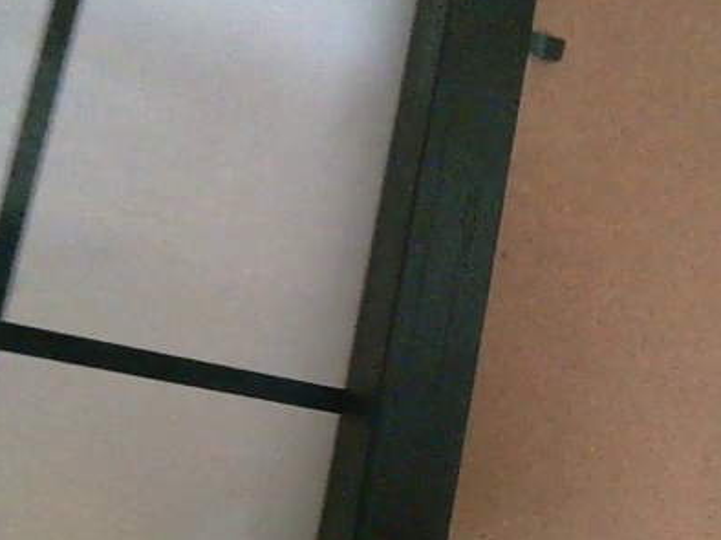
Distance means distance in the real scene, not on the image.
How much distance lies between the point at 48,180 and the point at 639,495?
115 mm

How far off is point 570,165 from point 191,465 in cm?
8.6

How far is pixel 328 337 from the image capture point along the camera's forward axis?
0.116 metres

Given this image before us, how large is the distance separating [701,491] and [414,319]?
77 mm

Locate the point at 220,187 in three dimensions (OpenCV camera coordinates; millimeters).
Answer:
(-21, -12, 112)

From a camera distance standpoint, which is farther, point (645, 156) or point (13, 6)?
point (645, 156)

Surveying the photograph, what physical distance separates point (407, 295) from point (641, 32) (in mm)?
80

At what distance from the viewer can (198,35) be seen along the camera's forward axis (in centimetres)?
11.4

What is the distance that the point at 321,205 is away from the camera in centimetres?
11.8

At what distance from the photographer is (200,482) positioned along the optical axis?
0.346ft

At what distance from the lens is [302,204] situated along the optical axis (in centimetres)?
11.7

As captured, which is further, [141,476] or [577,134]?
[577,134]

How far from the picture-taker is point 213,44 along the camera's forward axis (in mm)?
115

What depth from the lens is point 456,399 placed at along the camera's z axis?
109mm

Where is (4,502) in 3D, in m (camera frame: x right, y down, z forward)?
(-0.048, 0.032, 0.096)

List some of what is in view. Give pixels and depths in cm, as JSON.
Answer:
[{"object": "black rail", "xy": [427, 346], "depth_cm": 10.8}, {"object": "board", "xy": [701, 255], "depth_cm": 14.6}]

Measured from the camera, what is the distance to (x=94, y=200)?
0.346 ft

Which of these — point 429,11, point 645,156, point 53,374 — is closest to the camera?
point 53,374
